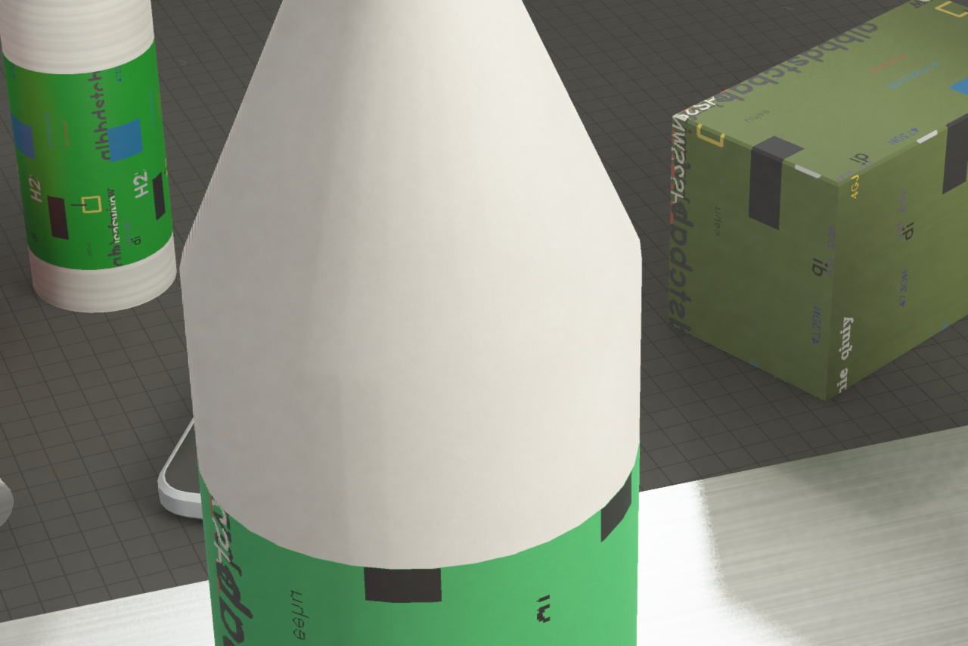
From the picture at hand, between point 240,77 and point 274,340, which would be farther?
point 240,77

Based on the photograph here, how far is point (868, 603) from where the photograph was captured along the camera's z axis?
63.7 cm

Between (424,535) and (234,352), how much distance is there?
4.2 cm

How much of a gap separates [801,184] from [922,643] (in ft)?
0.45

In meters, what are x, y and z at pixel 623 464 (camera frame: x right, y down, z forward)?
(0.023, 0.023, 0.421)

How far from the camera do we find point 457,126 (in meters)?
0.38

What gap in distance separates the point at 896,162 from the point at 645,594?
0.14m

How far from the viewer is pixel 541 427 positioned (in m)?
0.40

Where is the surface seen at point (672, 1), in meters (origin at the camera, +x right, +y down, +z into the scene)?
(0.071, -0.121, 0.954)

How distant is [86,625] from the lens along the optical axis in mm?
636

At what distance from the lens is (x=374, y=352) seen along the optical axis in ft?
1.26

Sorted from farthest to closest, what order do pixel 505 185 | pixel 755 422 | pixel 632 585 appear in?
pixel 755 422, pixel 632 585, pixel 505 185

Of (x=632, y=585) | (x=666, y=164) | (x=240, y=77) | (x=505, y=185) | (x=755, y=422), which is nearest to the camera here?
(x=505, y=185)

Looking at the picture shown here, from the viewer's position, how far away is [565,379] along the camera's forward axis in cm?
39.7

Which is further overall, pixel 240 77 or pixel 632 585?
pixel 240 77

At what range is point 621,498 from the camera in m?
0.42

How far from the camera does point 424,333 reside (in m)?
0.39

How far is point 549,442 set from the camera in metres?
0.40

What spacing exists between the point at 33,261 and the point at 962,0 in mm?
376

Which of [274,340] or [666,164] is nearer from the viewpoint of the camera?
[274,340]

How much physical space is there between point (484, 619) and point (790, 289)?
1.037ft

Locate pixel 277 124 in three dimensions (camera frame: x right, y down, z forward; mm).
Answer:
(-32, -30, 389)
